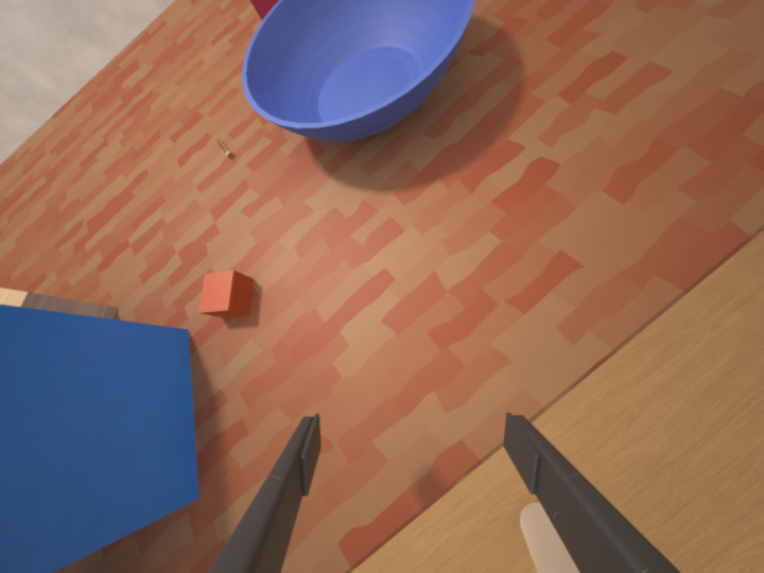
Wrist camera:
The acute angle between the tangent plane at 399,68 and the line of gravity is 90°.
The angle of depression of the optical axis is 67°.
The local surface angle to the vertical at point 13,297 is 90°.
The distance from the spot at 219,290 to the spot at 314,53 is 17.5 centimetres.
